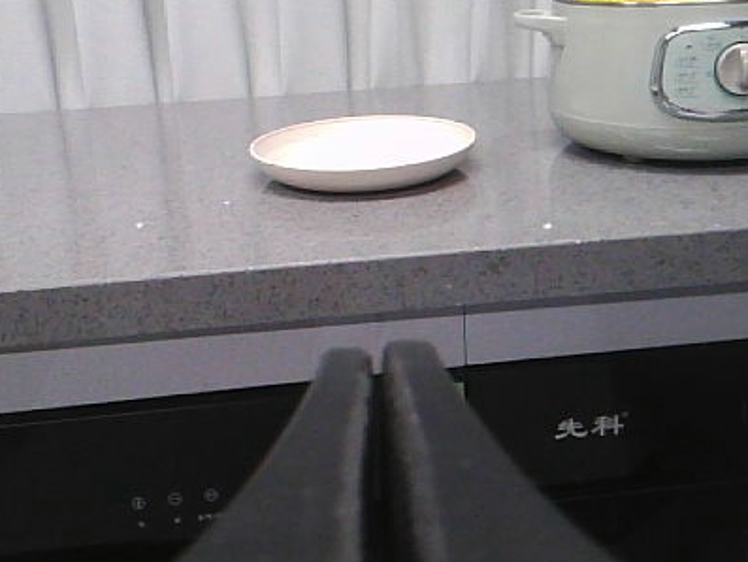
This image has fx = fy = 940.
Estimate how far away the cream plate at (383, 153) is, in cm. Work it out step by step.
True size ≈ 18.7 cm
Edge pixels: (251, 153), (468, 153)
Apparent size = 468 - 251 = 217 px
Distance from the camera = focal length × true size / apparent size = 940 × 18.7 / 217 = 81.0 cm
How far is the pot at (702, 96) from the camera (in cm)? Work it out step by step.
True size ≈ 12.2 cm
Edge pixels: (695, 0), (707, 158)
Apparent size = √((707 - 695)² + (158 - 0)²) = 158 px
Distance from the camera = focal length × true size / apparent size = 940 × 12.2 / 158 = 72.6 cm
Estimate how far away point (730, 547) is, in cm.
70.3
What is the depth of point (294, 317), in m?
0.61
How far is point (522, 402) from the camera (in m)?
0.66
